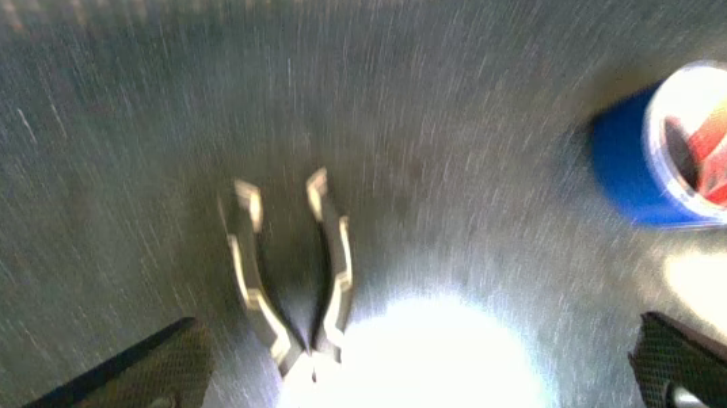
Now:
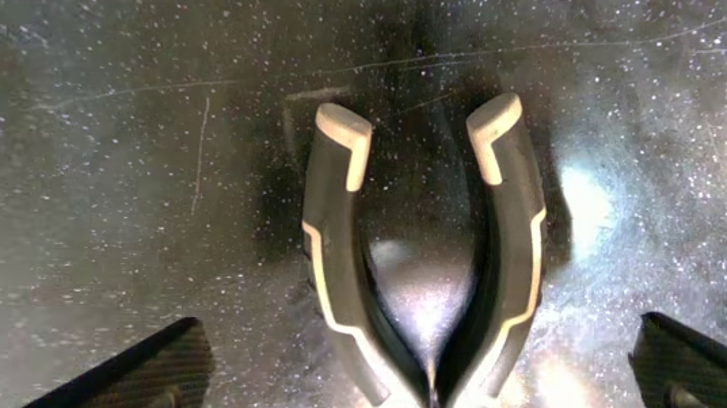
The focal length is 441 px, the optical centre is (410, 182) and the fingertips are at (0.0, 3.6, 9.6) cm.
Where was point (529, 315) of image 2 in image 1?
[348, 277]
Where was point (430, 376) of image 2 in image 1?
[308, 341]
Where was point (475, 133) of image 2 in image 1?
[308, 187]
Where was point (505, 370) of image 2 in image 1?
[343, 312]
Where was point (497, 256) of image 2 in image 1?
[328, 253]
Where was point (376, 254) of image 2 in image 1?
[269, 271]
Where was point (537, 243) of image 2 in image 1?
[344, 236]
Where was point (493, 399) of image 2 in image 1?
[340, 331]
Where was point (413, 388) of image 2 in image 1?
[295, 339]
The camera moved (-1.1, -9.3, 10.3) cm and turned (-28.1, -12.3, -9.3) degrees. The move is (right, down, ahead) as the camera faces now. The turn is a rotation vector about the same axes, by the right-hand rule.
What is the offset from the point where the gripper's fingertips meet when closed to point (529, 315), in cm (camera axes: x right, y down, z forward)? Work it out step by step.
Match in image 1: (348, 277)
Lens distortion: small
Without the rotation = (348, 277) rotated by (28.1, 12.3, 9.3) degrees = (448, 53)
Shift in y = 53 - 315 = -262 px
Pixels from centre = 53 - 182 = -129 px
Depth = (focal length * move down - pixels from centre * move ahead) / shift = (441 * (-9.3) - (-129) * 10.3) / (-262) = (-4101.3 - (-1328.7)) / (-262) = -2772.6 / (-262) = 10.6 cm
Right of the camera = (x - centre x) * depth / focal length = (529 - 410) * 10.6 / 441 = 2.9 cm
Down from the camera = (y - centre y) * depth / focal length = (315 - 182) * 10.6 / 441 = 3.2 cm
Offset = (right, down, depth) - fingertips = (2.9, 3.2, 10.6) - (0.0, 3.6, 9.6) = (2.9, -0.4, 1.0) cm
Between the fingers? maybe
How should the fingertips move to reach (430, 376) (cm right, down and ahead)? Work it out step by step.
Match in image 1: (308, 341)
Lens distortion: small
Without the rotation = (308, 341) rotated by (28.1, 12.3, 9.3) degrees = (403, 107)
Shift in y = 107 - 376 = -269 px
Pixels from centre = 107 - 182 = -75 px
Depth = (focal length * move down - pixels from centre * move ahead) / shift = (441 * (-9.3) - (-75) * 10.3) / (-269) = (-4101.3 - (-772.5)) / (-269) = -3328.8 / (-269) = 12.4 cm
Right of the camera = (x - centre x) * depth / focal length = (430 - 410) * 12.4 / 441 = 0.6 cm
Down from the camera = (y - centre y) * depth / focal length = (376 - 182) * 12.4 / 441 = 5.5 cm
Offset = (right, down, depth) - fingertips = (0.6, 5.5, 12.4) - (0.0, 3.6, 9.6) = (0.6, 1.9, 2.8) cm
Between the fingers? no
